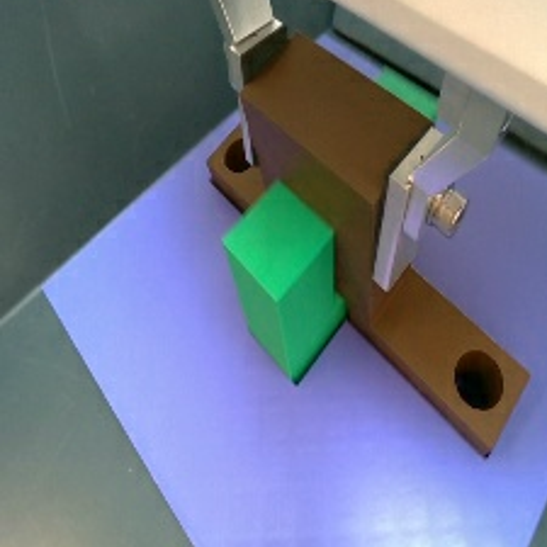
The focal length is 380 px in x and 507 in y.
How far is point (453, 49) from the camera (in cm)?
7.0
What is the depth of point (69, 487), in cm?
21.0
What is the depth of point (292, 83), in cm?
13.4
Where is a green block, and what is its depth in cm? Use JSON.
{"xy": [283, 254], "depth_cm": 13.7}
